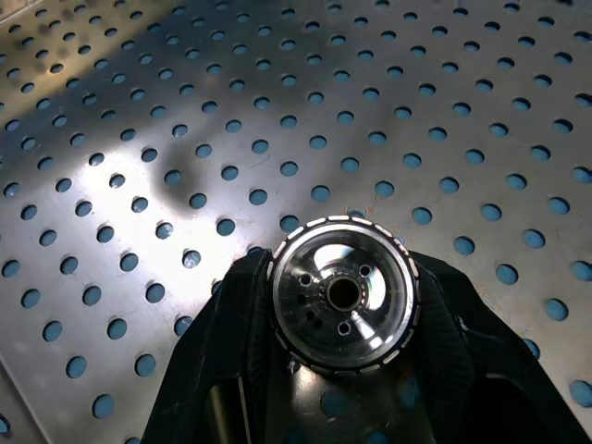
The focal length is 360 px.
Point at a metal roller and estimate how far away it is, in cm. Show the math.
Position in the image: (342, 294)
Endpoints: (344, 216), (344, 372)
Span in pixels = 372 - 216 = 156 px
Actual span ≈ 3.7 cm
Depth = focal length × actual span / span in pixels = 360 × 3.7 / 156 = 8.5 cm
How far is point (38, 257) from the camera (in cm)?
11.9
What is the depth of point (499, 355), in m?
0.060
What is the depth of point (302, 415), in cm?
9.3
